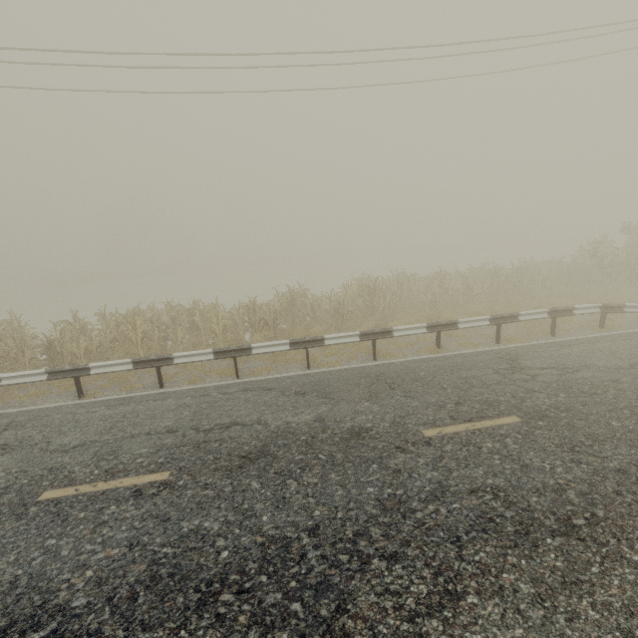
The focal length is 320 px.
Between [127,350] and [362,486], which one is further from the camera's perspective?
[127,350]

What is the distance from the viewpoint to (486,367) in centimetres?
791

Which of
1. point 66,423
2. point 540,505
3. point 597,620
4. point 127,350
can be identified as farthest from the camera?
point 127,350

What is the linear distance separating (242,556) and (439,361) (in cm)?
672

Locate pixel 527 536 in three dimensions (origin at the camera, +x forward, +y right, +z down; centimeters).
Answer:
(348, 228, 238)

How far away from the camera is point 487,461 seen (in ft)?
15.2

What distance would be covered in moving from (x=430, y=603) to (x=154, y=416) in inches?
234

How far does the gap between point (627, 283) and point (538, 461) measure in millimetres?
17753

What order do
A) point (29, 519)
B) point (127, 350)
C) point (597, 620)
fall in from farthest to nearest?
point (127, 350)
point (29, 519)
point (597, 620)

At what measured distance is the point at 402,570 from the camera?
3232mm

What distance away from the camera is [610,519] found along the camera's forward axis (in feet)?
11.8

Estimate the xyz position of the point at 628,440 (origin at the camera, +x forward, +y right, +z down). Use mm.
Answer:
(4840, 4696, 1838)

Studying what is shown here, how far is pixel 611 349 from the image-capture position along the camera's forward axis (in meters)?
8.43

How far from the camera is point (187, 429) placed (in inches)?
240

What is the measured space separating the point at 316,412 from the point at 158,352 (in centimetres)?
797

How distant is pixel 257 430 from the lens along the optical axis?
19.2 ft

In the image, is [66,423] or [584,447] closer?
[584,447]

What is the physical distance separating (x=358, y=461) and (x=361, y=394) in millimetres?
2235

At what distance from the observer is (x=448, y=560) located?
3297 mm

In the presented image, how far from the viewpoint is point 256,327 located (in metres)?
11.9

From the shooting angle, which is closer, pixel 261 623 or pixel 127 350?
pixel 261 623
